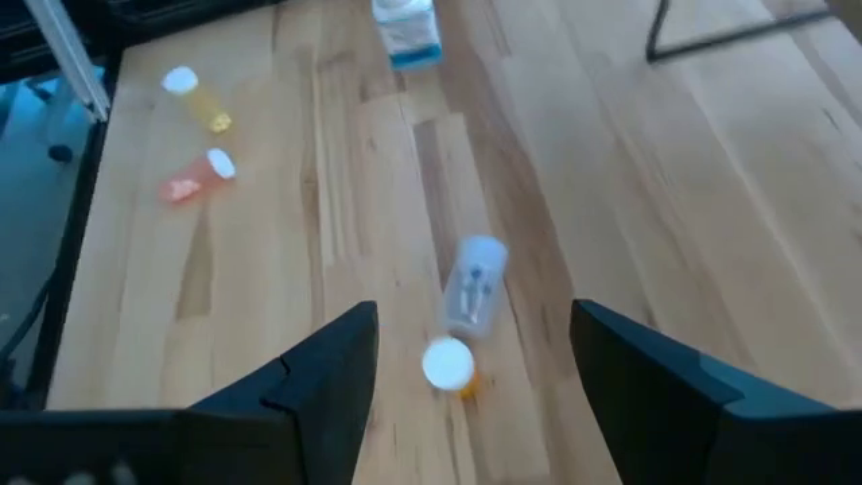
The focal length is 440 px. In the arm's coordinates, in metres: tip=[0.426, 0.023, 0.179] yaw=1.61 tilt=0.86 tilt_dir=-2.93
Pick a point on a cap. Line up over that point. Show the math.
Cap: at (447, 359)
Going straight down, the gripper lands at: (515, 409)
Gap right in the image ≈ -0.031 m
Gap up in the image ≈ 0.018 m
Image right, in the arm's axes = (cos(yaw), sin(yaw)) = (cos(1.61), sin(1.61)) = (-0.039, 0.999)
Image up, in the arm's axes = (-sin(yaw), cos(yaw)) = (-0.999, -0.039)
Move = gap right × image right + gap up × image up = -0.031 × (-0.039, 0.999) + 0.018 × (-0.999, -0.039) = (-0.017, -0.032) m
New position = tip + move = (0.426, 0.023) + (-0.017, -0.032) = (0.409, -0.009) m
Length of the move = √((-0.017)² + (-0.032)²) = 0.036 m
Lined up already (within 0.02 m)? 0.036 ≥ 0.02, so no
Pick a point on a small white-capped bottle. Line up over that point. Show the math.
Small white-capped bottle: at (181, 82)
Going straight down, the gripper lands at: (515, 409)
Gap right in the image ≈ -0.259 m
Gap up in the image ≈ 0.258 m
Image right, in the arm's axes = (cos(yaw), sin(yaw)) = (cos(1.61), sin(1.61)) = (-0.039, 0.999)
Image up, in the arm's axes = (-sin(yaw), cos(yaw)) = (-0.999, -0.039)
Move = gap right × image right + gap up × image up = -0.259 × (-0.039, 0.999) + 0.258 × (-0.999, -0.039) = (-0.248, -0.269) m
New position = tip + move = (0.426, 0.023) + (-0.248, -0.269) = (0.178, -0.246) m
Length of the move = √((-0.248)² + (-0.269)²) = 0.366 m
Lined up already (within 0.02 m)? 0.366 ≥ 0.02, so no
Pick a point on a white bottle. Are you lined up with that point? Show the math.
White bottle: at (411, 31)
Going straight down, the gripper lands at: (515, 409)
Gap right in the image ≈ -0.062 m
Gap up in the image ≈ 0.299 m
Image right, in the arm's axes = (cos(yaw), sin(yaw)) = (cos(1.61), sin(1.61)) = (-0.039, 0.999)
Image up, in the arm's axes = (-sin(yaw), cos(yaw)) = (-0.999, -0.039)
Move = gap right × image right + gap up × image up = -0.062 × (-0.039, 0.999) + 0.299 × (-0.999, -0.039) = (-0.296, -0.074) m
New position = tip + move = (0.426, 0.023) + (-0.296, -0.074) = (0.130, -0.051) m
Length of the move = √((-0.296)² + (-0.074)²) = 0.305 m
Lined up (within 0.02 m)? 0.305 ≥ 0.02, so no
